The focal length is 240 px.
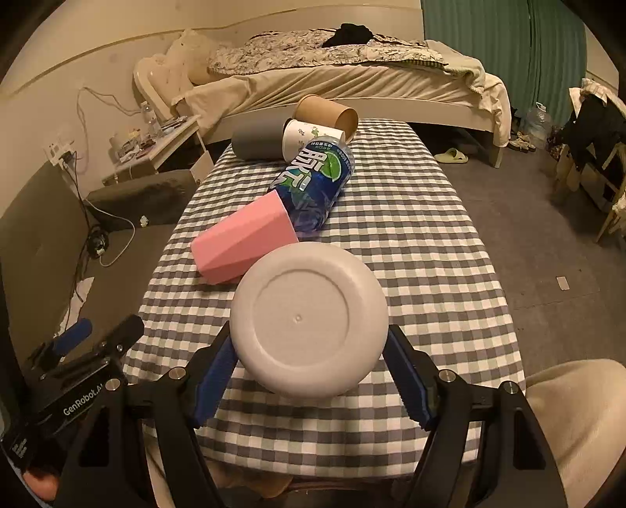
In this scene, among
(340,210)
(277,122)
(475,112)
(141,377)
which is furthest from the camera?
(475,112)

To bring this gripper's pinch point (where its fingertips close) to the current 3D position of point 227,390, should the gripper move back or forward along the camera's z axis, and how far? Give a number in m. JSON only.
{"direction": "forward", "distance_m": 0.038}

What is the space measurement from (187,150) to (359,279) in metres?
1.381

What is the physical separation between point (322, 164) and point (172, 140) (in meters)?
1.012

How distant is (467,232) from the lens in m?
0.230

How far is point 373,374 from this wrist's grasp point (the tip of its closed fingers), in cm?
7.3

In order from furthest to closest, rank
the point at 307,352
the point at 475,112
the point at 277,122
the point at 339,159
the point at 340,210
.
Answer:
the point at 475,112 > the point at 277,122 > the point at 340,210 > the point at 339,159 > the point at 307,352

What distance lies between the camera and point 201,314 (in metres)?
0.214

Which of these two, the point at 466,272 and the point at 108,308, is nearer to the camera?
the point at 466,272

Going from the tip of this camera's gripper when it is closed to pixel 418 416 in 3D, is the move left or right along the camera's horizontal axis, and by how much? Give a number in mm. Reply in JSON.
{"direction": "right", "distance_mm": 34}

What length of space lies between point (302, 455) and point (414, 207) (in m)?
0.274

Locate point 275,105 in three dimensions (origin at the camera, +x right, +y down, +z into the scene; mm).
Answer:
(-194, -811, 1044)

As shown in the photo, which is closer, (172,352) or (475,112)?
(172,352)

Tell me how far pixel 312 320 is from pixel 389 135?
42.4 cm

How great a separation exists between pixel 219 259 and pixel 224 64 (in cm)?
156.1

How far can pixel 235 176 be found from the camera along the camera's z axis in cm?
36.0

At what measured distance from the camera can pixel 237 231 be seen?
0.653ft

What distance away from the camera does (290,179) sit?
21.6 cm

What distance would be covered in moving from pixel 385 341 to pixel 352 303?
0.023 metres

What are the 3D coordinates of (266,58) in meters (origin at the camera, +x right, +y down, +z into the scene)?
(-0.274, -1.197, 1.016)

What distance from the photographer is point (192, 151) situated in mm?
1130

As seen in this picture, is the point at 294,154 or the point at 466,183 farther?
the point at 466,183

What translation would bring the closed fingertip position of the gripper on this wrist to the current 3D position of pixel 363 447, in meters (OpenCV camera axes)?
(0.034, 0.093, 0.000)

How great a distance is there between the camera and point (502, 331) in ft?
0.517

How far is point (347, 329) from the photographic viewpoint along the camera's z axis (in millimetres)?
89

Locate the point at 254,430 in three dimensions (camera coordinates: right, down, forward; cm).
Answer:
(-4.4, 12.6, 14.5)

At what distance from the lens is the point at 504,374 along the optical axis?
135mm
